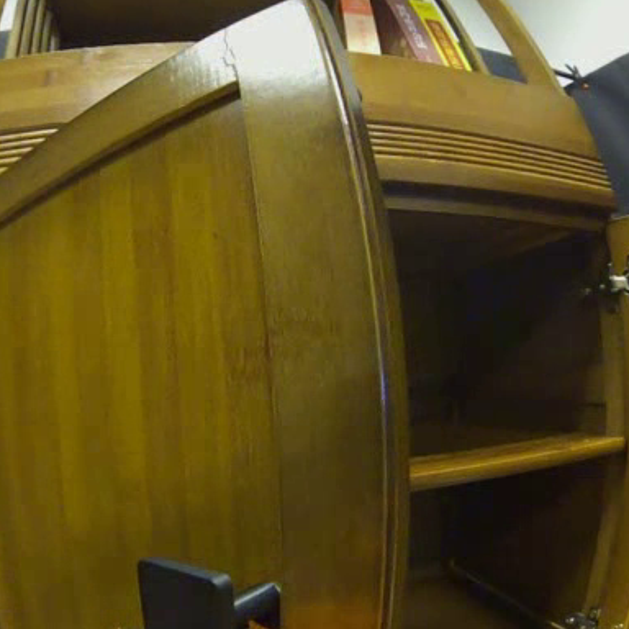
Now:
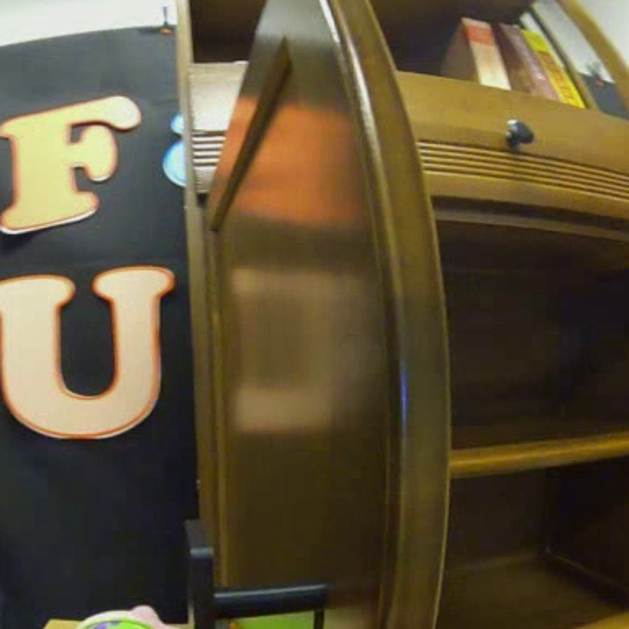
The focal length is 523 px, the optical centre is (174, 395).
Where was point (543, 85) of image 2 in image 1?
[425, 52]
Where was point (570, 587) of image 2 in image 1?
[477, 608]
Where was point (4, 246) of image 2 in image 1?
out of view
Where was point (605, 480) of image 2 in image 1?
[506, 491]
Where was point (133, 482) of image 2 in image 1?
hidden
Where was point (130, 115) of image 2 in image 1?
hidden
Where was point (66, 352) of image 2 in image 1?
out of view
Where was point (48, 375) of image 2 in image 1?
out of view
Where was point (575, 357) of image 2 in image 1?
[471, 356]
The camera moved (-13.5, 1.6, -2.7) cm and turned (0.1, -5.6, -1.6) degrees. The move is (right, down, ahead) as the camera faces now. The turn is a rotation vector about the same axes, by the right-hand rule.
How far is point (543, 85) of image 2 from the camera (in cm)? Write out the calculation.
In image 1: (425, 52)
Lens distortion: too large to triangulate
Depth by eye ≈ 44.8 cm
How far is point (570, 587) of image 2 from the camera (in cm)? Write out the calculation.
In image 1: (477, 608)
Lens distortion: too large to triangulate
Depth by eye ≈ 54.8 cm
